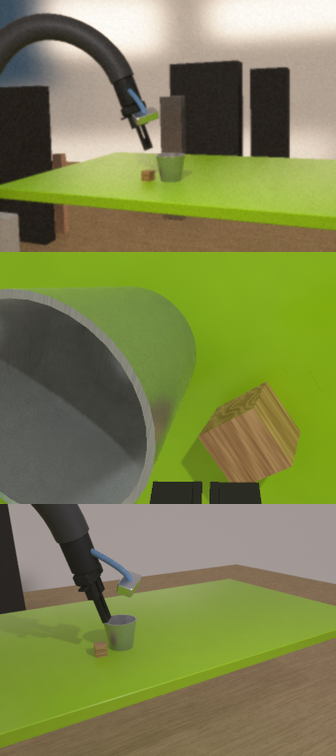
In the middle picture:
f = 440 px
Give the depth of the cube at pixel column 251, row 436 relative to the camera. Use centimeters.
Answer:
Approx. 18.3 centimeters.
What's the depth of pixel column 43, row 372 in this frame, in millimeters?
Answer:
Approx. 211 millimeters.
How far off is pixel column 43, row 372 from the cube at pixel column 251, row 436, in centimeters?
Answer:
Approx. 10.1 centimeters.
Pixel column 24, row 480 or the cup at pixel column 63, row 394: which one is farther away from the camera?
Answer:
The cup at pixel column 63, row 394.
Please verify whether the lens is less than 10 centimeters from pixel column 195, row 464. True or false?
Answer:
False.
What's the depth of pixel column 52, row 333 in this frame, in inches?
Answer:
Approx. 8.2 inches.
